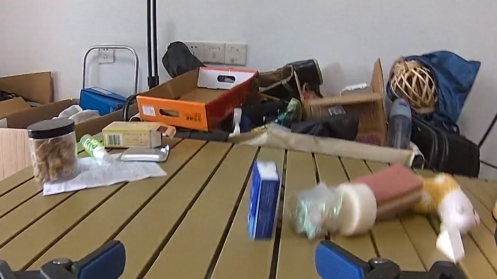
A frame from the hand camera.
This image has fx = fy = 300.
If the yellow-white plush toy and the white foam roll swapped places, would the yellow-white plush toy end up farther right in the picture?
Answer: No
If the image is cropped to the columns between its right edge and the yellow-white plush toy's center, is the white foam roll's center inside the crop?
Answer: No
